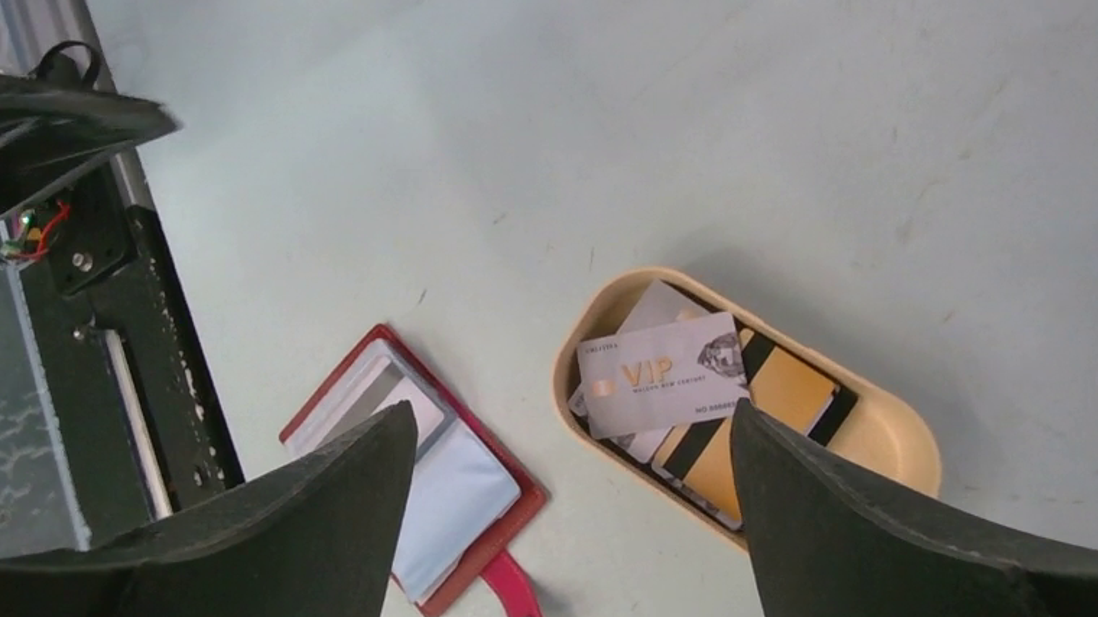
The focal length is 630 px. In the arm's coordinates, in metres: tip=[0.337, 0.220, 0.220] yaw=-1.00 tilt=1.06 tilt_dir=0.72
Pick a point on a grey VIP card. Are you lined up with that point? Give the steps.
Grey VIP card: at (663, 379)
Going straight down, the gripper lands at: (663, 427)
Error right in the picture ≈ 0.001 m
Error up in the picture ≈ 0.026 m
Picture right, in the arm's axes = (cos(yaw), sin(yaw)) = (cos(-1.00), sin(-1.00)) = (0.540, -0.841)
Picture up, in the arm's axes = (-sin(yaw), cos(yaw)) = (0.841, 0.540)
Move = error right × picture right + error up × picture up = 0.001 × (0.540, -0.841) + 0.026 × (0.841, 0.540) = (0.022, 0.013) m
Target = tip + move = (0.337, 0.220) + (0.022, 0.013) = (0.359, 0.233) m
Length of the move = √(0.022² + 0.013²) = 0.026 m
Lined up (within 0.02 m)? 0.026 ≥ 0.02, so no
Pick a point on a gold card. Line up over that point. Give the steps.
Gold card: at (776, 398)
Going straight down, the gripper lands at: (663, 427)
Error right in the picture ≈ 0.058 m
Error up in the picture ≈ 0.015 m
Picture right, in the arm's axes = (cos(yaw), sin(yaw)) = (cos(-1.00), sin(-1.00)) = (0.540, -0.841)
Picture up, in the arm's axes = (-sin(yaw), cos(yaw)) = (0.841, 0.540)
Move = error right × picture right + error up × picture up = 0.058 × (0.540, -0.841) + 0.015 × (0.841, 0.540) = (0.044, -0.041) m
Target = tip + move = (0.337, 0.220) + (0.044, -0.041) = (0.381, 0.179) m
Length of the move = √(0.044² + (-0.041)²) = 0.060 m
Lined up before moving (within 0.02 m)? 0.060 ≥ 0.02, so no
